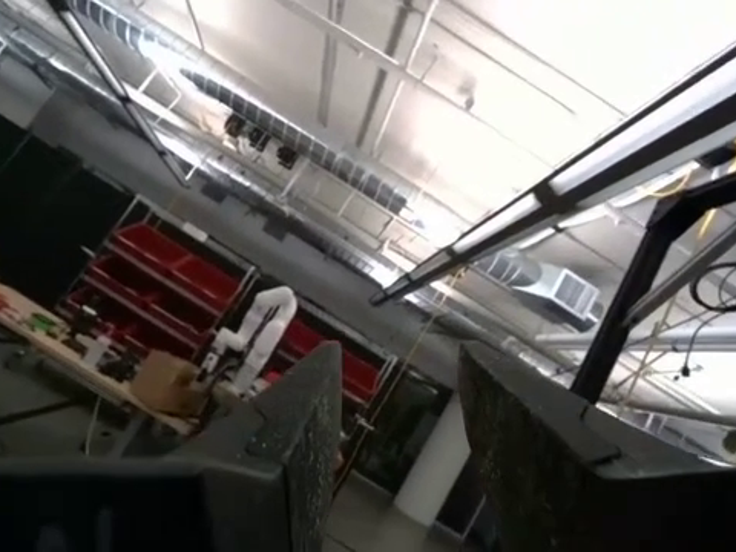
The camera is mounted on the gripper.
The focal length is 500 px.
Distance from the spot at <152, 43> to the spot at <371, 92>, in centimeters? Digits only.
199
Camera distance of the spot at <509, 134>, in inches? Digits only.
116
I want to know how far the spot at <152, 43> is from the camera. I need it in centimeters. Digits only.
399
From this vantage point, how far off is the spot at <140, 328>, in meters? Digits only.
3.84
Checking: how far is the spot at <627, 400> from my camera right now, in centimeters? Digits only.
399
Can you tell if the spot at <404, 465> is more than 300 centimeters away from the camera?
yep
